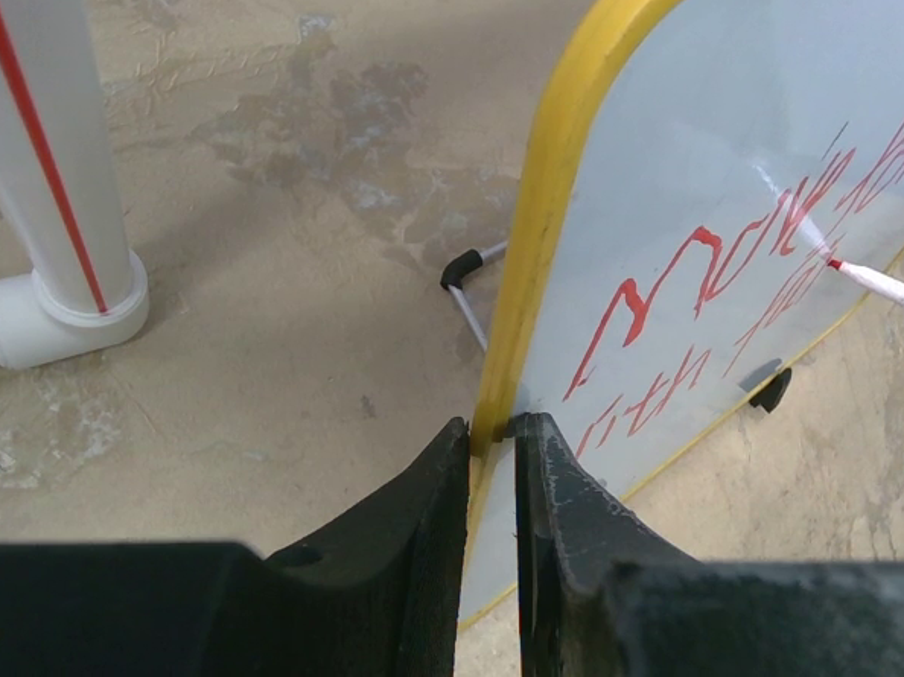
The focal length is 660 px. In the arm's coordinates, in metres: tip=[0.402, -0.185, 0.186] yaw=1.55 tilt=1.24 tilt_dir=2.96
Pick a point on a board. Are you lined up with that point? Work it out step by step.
Board: at (786, 92)
Where the gripper would land if lowered straight down: (503, 424)
Gap right in the image ≈ 0.026 m
Gap up in the image ≈ 0.052 m
Image right, in the arm's axes = (cos(yaw), sin(yaw)) = (cos(1.55), sin(1.55)) = (0.021, 1.000)
Image up, in the arm's axes = (-sin(yaw), cos(yaw)) = (-1.000, 0.021)
Move = gap right × image right + gap up × image up = 0.026 × (0.021, 1.000) + 0.052 × (-1.000, 0.021) = (-0.051, 0.027) m
New position = tip + move = (0.402, -0.185) + (-0.051, 0.027) = (0.351, -0.158) m
Length of the move = √((-0.051)² + 0.027²) = 0.058 m
Lined up (within 0.02 m)? 0.058 ≥ 0.02, so no
